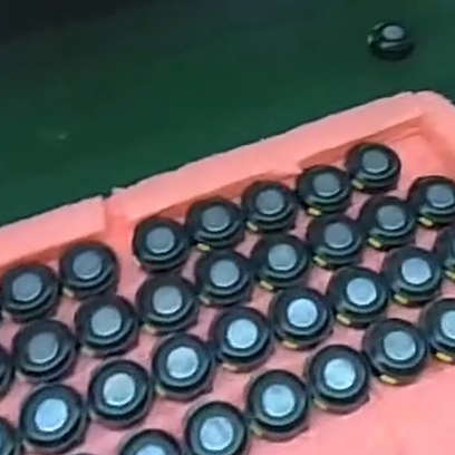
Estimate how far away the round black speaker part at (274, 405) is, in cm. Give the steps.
Edges: (278, 369), (278, 440)
Real size ≈ 3.2 cm
Size in pixels = 440 - 369 = 71 px
Focal length ≈ 770 px
Distance = focal length × real size / size in pixels = 770 × 3.2 / 71 = 34.7 cm
